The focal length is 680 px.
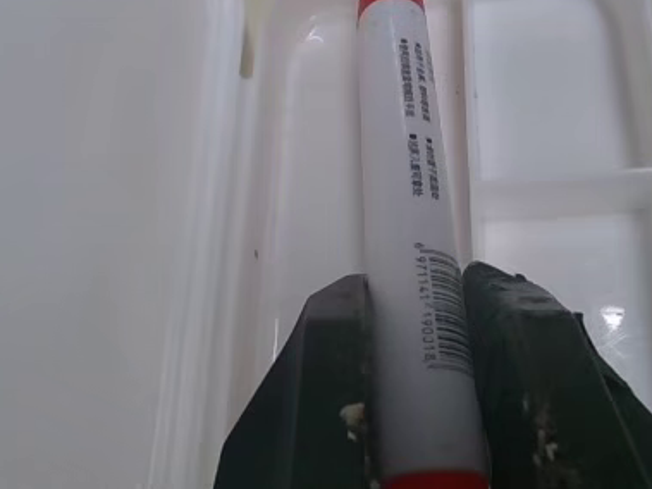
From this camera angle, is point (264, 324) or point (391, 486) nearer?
point (391, 486)

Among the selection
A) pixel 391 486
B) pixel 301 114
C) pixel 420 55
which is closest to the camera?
pixel 391 486

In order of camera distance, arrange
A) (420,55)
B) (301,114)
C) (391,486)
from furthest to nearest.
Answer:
(301,114), (420,55), (391,486)

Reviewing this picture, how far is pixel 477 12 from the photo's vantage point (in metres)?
0.165

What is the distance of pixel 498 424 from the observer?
0.250 ft

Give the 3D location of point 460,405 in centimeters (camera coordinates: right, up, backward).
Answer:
(1.6, -2.0, -8.2)

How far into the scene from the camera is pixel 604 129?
0.476ft

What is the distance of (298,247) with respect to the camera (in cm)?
15.5

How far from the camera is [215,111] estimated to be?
0.164m

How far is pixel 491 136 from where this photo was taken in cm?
15.1

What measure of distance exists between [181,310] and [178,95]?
1.84 inches

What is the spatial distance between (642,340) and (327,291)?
0.229ft

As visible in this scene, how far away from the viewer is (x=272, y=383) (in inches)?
2.98

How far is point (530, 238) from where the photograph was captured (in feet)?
0.460

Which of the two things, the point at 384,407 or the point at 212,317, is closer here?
the point at 384,407

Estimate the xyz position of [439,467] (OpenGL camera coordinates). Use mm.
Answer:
(13, -26, -78)

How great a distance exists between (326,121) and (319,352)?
0.096 meters

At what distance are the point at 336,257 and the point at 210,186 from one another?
33 mm

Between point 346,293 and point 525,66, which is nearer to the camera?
point 346,293

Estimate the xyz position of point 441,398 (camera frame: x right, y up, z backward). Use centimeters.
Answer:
(1.4, -1.9, -8.3)

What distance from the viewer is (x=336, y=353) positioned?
77mm

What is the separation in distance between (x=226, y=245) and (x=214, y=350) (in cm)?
2.4

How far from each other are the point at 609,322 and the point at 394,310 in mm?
60
